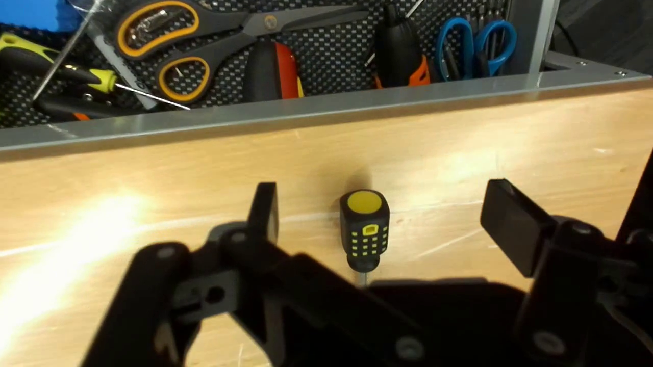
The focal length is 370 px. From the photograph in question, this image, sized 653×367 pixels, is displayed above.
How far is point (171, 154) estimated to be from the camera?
0.767ft

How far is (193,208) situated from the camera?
0.252 meters

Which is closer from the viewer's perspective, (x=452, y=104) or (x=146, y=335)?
(x=146, y=335)

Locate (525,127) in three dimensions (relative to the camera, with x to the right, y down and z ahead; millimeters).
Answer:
(135, -39, 257)

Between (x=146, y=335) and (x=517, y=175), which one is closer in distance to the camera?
(x=146, y=335)

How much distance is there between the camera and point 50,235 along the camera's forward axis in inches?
9.63

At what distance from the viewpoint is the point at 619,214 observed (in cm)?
30.7

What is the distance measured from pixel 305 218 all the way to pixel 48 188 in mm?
162

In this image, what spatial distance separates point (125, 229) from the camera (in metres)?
0.251

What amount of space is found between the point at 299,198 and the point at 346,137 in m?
0.054

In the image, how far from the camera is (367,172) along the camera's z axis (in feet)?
0.844

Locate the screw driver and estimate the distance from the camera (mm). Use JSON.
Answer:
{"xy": [365, 231], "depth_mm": 238}

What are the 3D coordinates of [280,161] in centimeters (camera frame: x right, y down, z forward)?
(-3.2, -1.5, 24.6)

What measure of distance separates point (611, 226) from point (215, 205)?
318 millimetres

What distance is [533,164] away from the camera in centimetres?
27.2

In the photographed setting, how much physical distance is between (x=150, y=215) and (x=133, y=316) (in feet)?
0.616

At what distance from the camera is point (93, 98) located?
0.321 m
